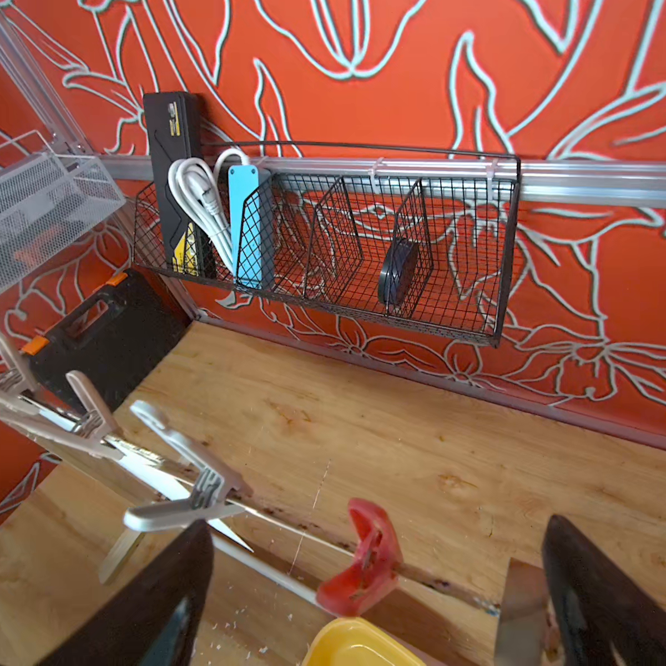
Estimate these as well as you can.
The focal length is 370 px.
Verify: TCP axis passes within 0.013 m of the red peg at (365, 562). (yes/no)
no
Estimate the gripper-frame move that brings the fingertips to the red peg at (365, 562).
0.005 m left / 0.030 m down / 0.013 m forward
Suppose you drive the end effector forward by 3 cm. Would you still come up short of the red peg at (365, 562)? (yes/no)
no
